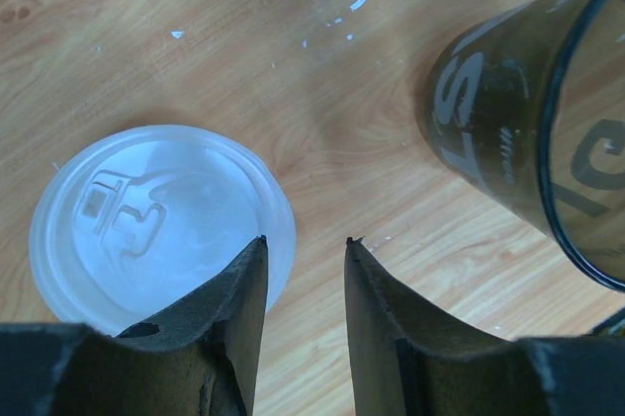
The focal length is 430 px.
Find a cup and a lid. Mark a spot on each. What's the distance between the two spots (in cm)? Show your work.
Cup: at (531, 121), depth ≈ 9.5 cm
Lid: at (161, 200), depth ≈ 16.7 cm
Offset across the image ≈ 10.9 cm
Depth offset = 16.7 − 9.5 = 7.2 cm
Distance = √(offset across the image² + depth offset²) = √(10.9² + 7.2²) = 13.1 cm
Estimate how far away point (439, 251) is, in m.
0.202
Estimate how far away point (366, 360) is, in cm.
9.1
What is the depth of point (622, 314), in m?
0.249
